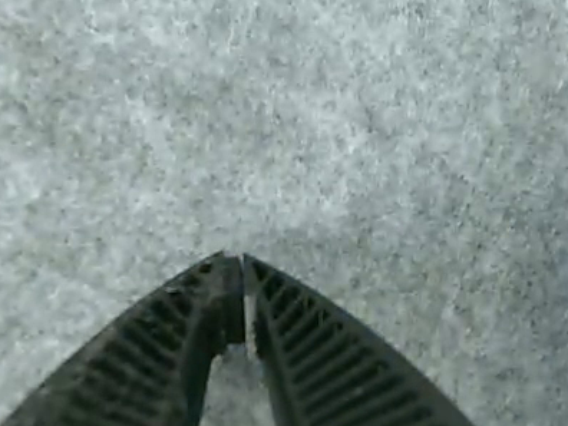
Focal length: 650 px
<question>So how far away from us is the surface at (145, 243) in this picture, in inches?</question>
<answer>5.5 inches</answer>
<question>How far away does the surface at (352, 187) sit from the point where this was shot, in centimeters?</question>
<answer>14.8 centimeters</answer>
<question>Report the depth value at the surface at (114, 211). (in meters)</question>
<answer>0.140 meters</answer>
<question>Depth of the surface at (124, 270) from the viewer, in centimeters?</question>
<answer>14.0 centimeters</answer>
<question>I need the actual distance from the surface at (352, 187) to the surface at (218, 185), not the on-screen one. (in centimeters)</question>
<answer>3.0 centimeters</answer>
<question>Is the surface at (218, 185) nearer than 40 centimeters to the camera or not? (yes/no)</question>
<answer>yes</answer>
